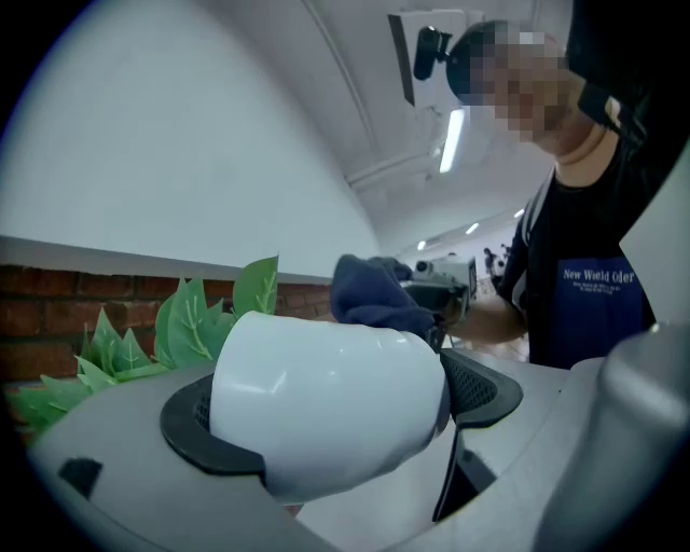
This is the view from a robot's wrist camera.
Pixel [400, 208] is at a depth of 331.1 centimetres.
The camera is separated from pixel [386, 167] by 185.9 centimetres.
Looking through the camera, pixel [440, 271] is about 21.5 centimetres away.
